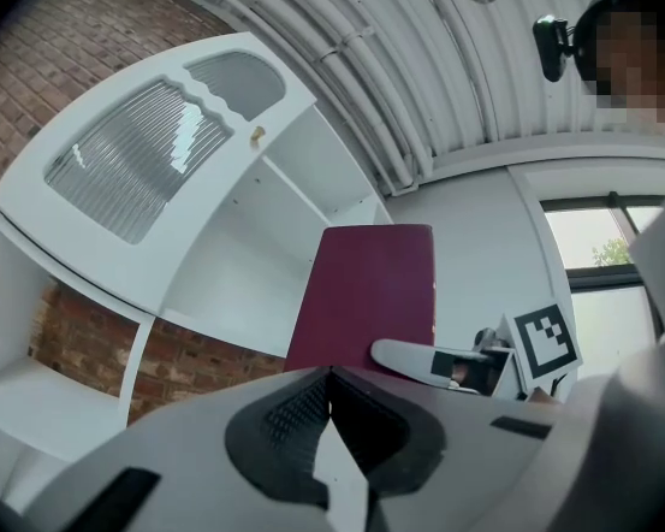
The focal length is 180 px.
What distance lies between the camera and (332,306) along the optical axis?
213mm

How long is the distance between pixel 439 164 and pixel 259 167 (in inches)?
60.29

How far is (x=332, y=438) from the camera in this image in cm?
58.3

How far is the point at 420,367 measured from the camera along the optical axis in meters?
0.133

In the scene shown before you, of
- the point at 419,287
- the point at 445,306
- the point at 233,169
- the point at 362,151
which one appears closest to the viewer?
the point at 419,287

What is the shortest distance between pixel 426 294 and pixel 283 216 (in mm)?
397

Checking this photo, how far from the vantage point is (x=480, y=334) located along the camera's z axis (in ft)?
0.522

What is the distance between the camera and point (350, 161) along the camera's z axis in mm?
604

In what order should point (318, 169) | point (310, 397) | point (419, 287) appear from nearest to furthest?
point (310, 397) < point (419, 287) < point (318, 169)

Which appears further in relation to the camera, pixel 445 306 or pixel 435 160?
pixel 435 160

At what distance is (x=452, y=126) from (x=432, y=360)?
1787 millimetres

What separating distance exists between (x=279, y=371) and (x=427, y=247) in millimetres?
676

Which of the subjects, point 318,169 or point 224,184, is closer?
point 224,184

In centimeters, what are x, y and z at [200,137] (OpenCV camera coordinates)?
(-20.8, -20.7, 21.9)

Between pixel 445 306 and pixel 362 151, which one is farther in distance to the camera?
pixel 362 151

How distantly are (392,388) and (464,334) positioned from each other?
1.005m

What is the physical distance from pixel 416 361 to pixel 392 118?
1670 mm

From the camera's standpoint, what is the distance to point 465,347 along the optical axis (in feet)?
2.438

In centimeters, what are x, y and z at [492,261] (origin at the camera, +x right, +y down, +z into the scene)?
(92.6, -3.8, 85.6)

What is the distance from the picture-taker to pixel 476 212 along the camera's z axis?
1051mm

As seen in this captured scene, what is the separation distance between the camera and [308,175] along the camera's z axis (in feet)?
2.250

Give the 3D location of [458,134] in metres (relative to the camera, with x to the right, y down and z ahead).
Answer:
(1.028, -1.099, 1.144)

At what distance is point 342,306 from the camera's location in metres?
0.209
